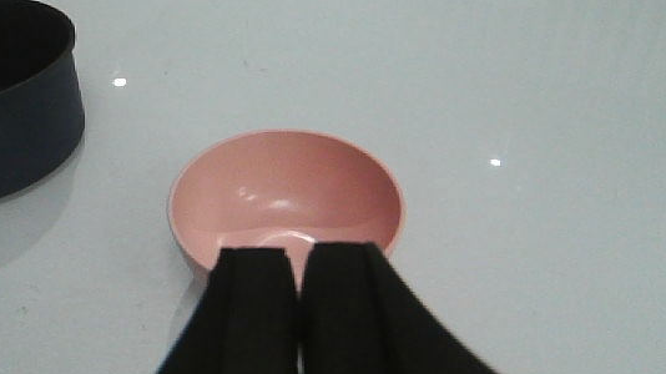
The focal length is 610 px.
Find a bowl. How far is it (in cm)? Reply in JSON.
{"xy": [281, 188], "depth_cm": 40.8}
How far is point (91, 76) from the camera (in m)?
0.568
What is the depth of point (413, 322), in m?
0.086
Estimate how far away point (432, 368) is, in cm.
7.6
